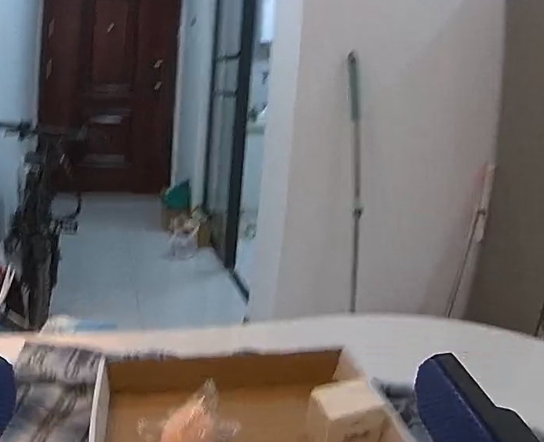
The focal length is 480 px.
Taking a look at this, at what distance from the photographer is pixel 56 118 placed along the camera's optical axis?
3752 millimetres

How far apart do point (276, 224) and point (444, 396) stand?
1.652 meters

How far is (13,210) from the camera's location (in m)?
2.893

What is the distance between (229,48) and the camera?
8.998 ft

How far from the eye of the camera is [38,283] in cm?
171.4

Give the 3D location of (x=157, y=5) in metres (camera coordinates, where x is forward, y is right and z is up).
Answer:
(3.777, -0.951, 1.865)

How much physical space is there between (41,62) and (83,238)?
5.571ft

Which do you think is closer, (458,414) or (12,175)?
(458,414)

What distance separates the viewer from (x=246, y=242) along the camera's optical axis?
2.904m

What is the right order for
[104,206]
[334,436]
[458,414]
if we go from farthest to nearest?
[104,206] → [334,436] → [458,414]

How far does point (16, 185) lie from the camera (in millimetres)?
3013

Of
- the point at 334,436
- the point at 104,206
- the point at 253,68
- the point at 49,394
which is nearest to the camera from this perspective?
the point at 334,436

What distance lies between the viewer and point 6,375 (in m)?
0.094

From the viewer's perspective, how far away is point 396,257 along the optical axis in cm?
185.1

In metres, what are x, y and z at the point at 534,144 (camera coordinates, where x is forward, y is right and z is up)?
(1.684, 1.044, 0.295)

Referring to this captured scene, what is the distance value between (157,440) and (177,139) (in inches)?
152.57

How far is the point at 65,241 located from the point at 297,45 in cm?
213.8

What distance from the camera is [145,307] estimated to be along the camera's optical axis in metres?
2.222

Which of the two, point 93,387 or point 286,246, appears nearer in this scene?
point 93,387

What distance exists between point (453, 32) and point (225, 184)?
5.205ft

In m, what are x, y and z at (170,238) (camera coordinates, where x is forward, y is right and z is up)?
(3.136, -0.666, -0.115)

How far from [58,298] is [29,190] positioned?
0.585 meters

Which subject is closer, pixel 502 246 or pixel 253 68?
pixel 502 246
